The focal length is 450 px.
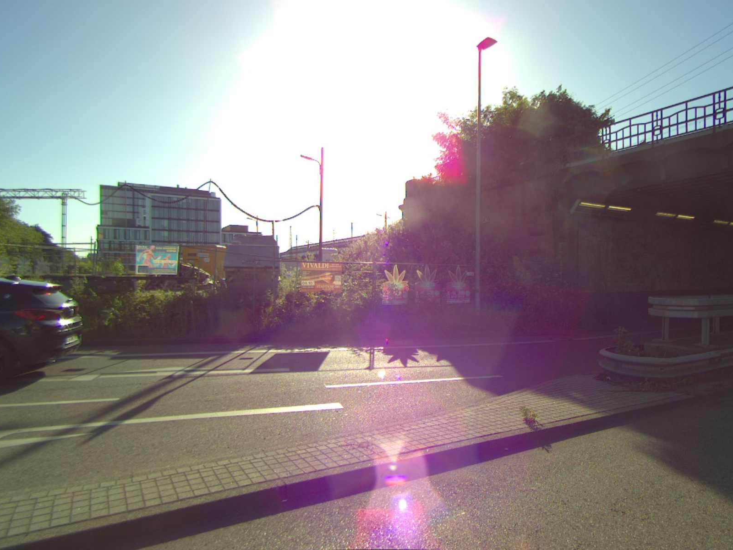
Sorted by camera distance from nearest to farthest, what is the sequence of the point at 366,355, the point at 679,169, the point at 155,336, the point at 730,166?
the point at 366,355 → the point at 155,336 → the point at 730,166 → the point at 679,169

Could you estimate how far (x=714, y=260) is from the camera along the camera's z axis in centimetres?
2111

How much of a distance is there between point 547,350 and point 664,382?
145 inches

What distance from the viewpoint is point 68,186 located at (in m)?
27.4

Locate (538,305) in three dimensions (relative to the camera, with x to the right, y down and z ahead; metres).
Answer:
(5.86, 1.01, 15.16)

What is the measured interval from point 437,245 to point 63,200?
22.9 metres

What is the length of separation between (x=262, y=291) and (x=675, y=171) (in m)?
12.8

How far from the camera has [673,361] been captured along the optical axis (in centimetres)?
681

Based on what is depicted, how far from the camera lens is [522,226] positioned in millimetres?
17042

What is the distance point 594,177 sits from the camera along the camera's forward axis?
1538 centimetres

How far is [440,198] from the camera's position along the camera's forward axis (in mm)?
21555

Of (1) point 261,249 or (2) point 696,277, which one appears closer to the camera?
(1) point 261,249

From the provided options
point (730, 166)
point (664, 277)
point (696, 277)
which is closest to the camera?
point (730, 166)

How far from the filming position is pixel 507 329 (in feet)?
45.1

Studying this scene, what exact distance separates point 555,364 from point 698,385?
2452 mm

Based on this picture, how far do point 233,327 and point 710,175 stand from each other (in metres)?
14.5

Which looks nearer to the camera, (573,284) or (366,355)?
(366,355)

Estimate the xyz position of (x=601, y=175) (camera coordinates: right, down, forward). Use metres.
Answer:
(8.04, -3.27, 15.12)

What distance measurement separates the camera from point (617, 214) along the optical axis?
667 inches

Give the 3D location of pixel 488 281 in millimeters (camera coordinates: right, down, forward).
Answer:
(4353, 208, 15889)

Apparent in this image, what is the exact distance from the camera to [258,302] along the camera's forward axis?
13.1 meters

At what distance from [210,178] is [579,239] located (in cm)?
1935

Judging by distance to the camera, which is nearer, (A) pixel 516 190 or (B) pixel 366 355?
(B) pixel 366 355
